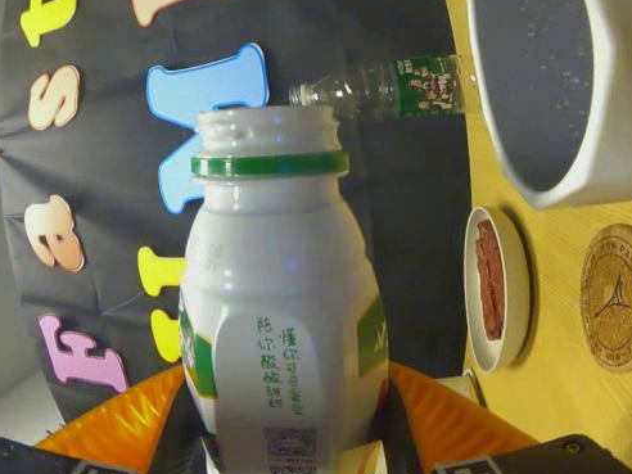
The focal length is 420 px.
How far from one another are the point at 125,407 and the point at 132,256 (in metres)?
0.78

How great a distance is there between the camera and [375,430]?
11.7 cm

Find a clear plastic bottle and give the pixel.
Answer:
(386, 90)

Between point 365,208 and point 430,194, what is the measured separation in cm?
11.1

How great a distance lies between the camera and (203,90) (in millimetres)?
689

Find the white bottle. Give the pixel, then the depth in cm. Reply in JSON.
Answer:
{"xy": [281, 324], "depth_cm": 9.2}

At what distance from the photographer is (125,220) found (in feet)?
2.60

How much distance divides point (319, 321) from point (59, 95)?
0.94 m

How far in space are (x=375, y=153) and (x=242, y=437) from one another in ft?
1.99

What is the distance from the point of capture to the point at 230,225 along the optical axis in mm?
93

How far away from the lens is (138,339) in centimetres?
86.9

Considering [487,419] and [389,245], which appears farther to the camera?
[389,245]

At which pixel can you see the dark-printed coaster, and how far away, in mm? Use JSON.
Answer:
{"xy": [622, 298], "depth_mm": 191}

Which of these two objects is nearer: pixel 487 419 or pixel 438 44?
pixel 487 419

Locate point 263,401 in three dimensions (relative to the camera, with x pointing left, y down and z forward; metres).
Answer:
(0.012, 0.047, 0.098)

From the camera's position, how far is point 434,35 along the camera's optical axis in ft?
1.93

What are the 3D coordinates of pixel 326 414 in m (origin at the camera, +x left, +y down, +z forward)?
(-0.003, 0.051, 0.098)

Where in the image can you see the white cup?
(591, 54)

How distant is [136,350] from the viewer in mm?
879

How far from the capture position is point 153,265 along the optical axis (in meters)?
0.81

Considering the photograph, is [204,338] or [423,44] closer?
[204,338]
